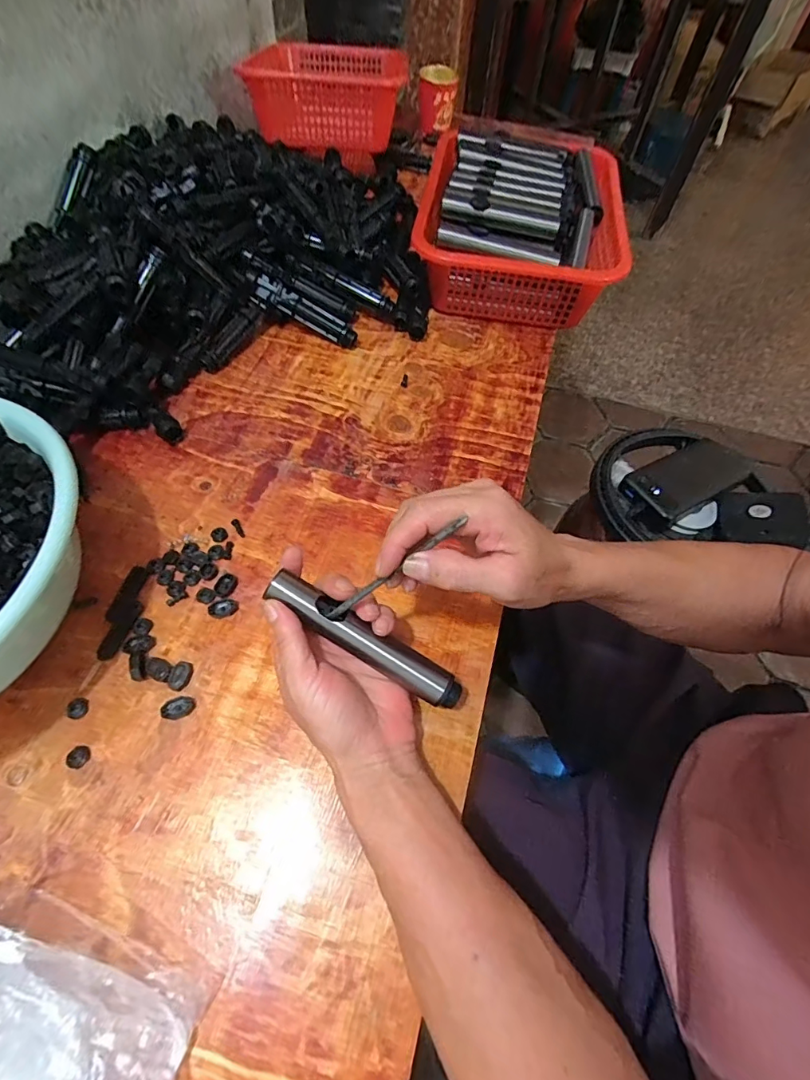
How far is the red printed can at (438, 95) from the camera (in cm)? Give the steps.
Endpoints: (439, 63), (435, 135)
True size ≈ 12.5 cm
Apparent size = √((439 - 435)² + (135 - 63)²) = 72 px
Focal length ≈ 460 px
Depth = focal length · true size / apparent size = 460 · 12.5 / 72 = 79.9 cm
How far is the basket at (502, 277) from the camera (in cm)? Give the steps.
Endpoints: (410, 238), (629, 238)
True size ≈ 29.0 cm
Apparent size = 629 - 410 = 219 px
Depth = focal length · true size / apparent size = 460 · 29.0 / 219 = 60.9 cm
